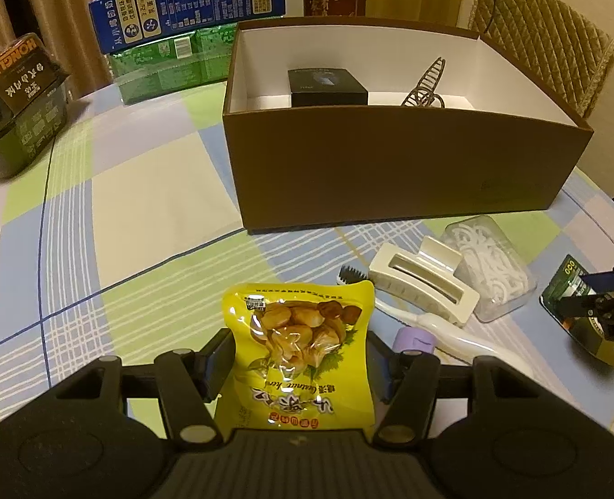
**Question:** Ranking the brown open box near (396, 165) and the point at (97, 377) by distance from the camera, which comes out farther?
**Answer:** the brown open box near (396, 165)

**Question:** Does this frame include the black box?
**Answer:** yes

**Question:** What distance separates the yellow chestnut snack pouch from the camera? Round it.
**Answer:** roughly 13 centimeters

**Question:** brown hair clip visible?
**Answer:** yes

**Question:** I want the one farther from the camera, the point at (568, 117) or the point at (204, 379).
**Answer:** the point at (568, 117)

